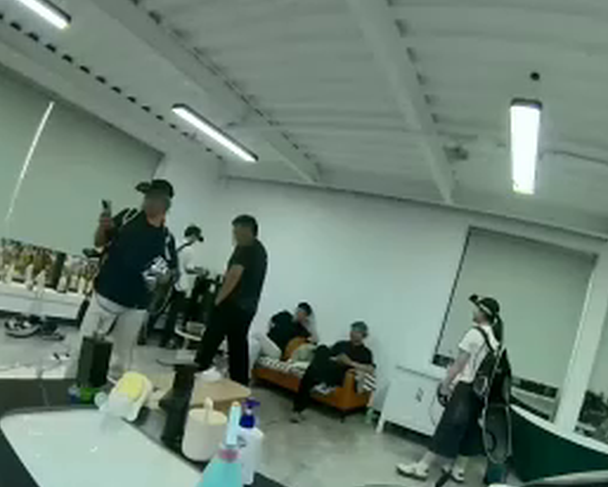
the point at column 277, row 119 vs the point at column 102, row 405 nearer camera: The point at column 102, row 405.
the point at column 509, row 291 distance from lens: 3.50 meters.
depth of the point at column 431, row 258: 3.96 meters.
